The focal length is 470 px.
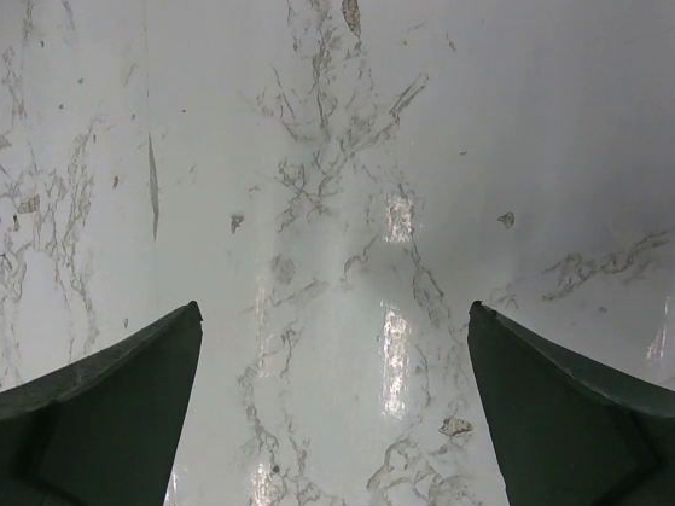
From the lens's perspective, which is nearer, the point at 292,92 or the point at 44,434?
the point at 44,434

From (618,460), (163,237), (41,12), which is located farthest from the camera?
(41,12)

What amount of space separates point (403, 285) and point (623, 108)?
9.3cm

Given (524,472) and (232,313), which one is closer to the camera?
(524,472)

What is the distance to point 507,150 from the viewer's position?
157mm

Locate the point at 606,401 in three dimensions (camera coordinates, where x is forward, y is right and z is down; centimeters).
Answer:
(7.6, 4.4, 2.4)

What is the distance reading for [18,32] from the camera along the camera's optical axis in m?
0.275

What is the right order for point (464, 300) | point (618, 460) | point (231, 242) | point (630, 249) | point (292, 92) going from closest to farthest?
1. point (618, 460)
2. point (630, 249)
3. point (464, 300)
4. point (292, 92)
5. point (231, 242)

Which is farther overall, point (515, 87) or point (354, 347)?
point (354, 347)

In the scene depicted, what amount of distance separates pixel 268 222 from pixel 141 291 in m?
0.095

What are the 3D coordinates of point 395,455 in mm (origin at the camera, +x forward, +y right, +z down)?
(195, 24, 84)

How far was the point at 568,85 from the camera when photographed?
146 millimetres

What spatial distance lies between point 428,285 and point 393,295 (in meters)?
0.015

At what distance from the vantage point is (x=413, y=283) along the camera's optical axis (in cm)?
18.0

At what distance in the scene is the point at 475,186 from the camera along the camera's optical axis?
0.164 metres

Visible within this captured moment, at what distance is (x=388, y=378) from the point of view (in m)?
0.192

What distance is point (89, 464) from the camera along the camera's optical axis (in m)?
0.083

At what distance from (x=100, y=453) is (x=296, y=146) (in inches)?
5.46

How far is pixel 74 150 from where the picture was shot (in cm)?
26.6

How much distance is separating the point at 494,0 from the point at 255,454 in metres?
0.220

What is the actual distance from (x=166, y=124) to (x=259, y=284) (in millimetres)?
91

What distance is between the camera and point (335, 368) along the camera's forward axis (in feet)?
0.667

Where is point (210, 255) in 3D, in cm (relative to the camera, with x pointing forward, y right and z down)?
(22.8, -6.1, 0.1)
